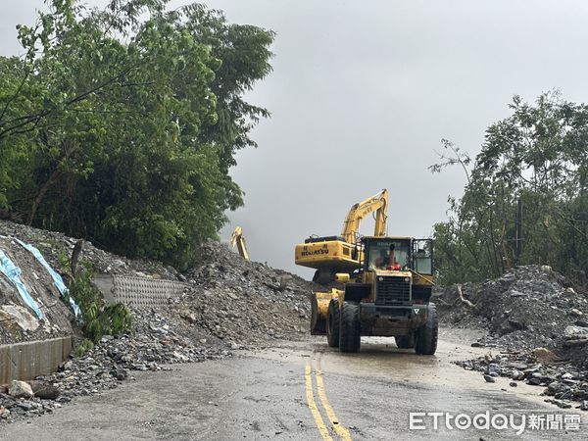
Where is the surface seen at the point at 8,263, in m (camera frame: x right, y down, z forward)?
(-5.32, 0.79, 14.16)

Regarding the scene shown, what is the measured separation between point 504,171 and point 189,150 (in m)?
28.9

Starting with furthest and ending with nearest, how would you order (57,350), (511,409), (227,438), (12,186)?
(12,186), (57,350), (511,409), (227,438)

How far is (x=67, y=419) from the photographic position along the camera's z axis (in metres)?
9.15

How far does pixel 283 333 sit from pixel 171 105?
10414 mm

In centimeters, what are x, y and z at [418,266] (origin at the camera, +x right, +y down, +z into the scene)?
(363, 132, 2209)

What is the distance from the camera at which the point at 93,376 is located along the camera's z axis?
509 inches

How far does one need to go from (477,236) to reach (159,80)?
4005cm

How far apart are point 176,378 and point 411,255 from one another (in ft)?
34.3

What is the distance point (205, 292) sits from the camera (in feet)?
97.4

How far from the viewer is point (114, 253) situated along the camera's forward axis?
104ft

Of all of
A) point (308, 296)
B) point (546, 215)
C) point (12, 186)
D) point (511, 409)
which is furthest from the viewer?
point (546, 215)

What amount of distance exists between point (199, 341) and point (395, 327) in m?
5.40

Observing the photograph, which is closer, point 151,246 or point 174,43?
point 174,43

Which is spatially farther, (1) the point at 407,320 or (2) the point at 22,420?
(1) the point at 407,320

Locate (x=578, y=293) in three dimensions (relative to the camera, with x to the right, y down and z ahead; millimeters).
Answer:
(14278, 3662, 38156)

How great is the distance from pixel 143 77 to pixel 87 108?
188 centimetres

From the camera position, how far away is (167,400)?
1092cm

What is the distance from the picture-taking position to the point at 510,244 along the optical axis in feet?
169

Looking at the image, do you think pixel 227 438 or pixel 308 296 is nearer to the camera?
pixel 227 438

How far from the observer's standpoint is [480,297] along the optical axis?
124ft

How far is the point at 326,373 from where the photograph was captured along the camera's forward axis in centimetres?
1511

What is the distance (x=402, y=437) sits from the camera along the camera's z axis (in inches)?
331
